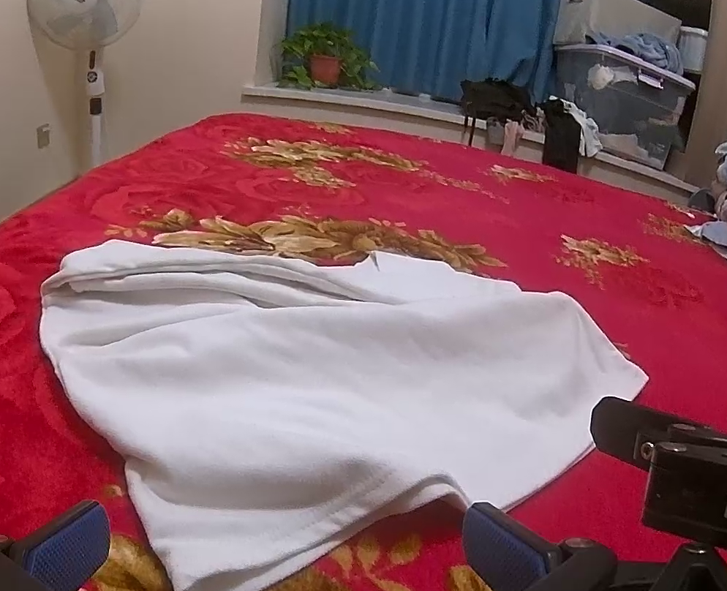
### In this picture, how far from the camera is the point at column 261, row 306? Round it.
46 centimeters

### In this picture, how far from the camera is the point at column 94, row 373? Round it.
35 centimeters

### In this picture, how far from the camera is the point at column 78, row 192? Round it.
80 centimeters

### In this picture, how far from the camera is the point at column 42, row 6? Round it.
157 centimeters

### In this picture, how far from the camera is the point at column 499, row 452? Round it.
36 centimeters

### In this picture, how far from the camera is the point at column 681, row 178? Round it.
222 centimeters

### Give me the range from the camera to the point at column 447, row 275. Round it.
63 centimeters

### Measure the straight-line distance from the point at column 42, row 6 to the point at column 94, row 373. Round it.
195 centimeters

